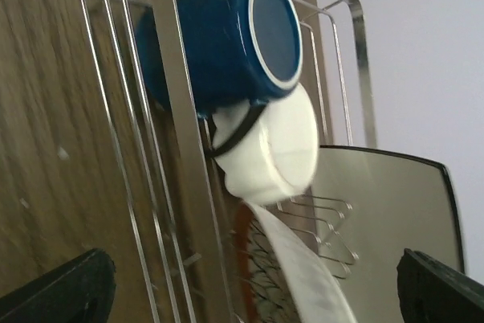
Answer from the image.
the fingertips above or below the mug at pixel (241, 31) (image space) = Below
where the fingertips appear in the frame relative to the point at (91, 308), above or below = Above
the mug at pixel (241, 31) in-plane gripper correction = Left by 0.8 cm, then up by 6.1 cm
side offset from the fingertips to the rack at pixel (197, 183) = Left by 2.7 cm
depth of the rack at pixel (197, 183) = 14.3 cm
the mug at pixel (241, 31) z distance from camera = 16.7 cm
